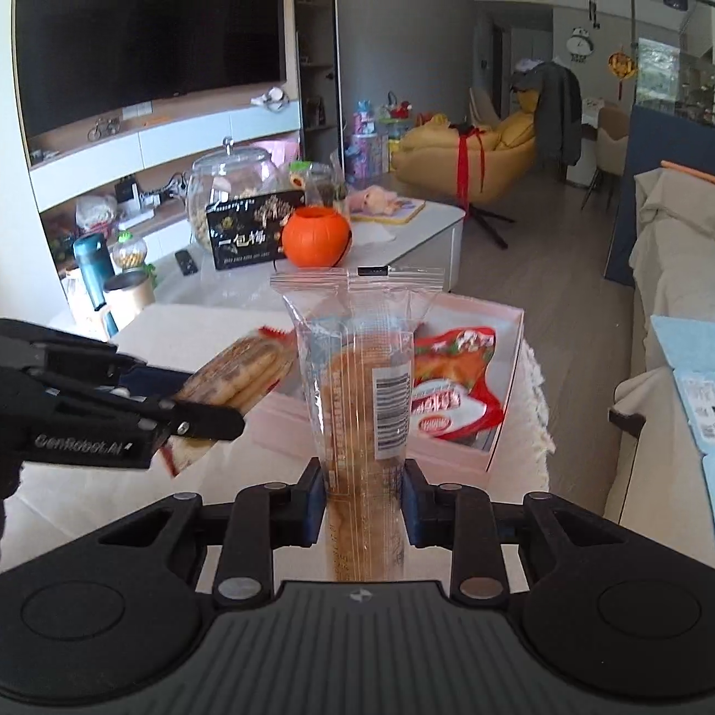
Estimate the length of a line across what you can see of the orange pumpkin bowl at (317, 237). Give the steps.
Actual size ~ 14.7 cm
Edge pixels: (281, 237), (351, 237)
Apparent size = 351 - 281 = 70 px
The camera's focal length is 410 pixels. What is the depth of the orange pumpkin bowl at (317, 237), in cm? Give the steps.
Distance from the camera = focal length * actual size / apparent size = 410 * 14.7 / 70 = 86.1 cm
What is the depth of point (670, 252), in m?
0.95
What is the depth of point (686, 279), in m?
0.80
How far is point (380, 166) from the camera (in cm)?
320.6
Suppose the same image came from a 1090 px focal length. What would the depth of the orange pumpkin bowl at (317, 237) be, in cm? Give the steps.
Distance from the camera = focal length * actual size / apparent size = 1090 * 14.7 / 70 = 228.9 cm
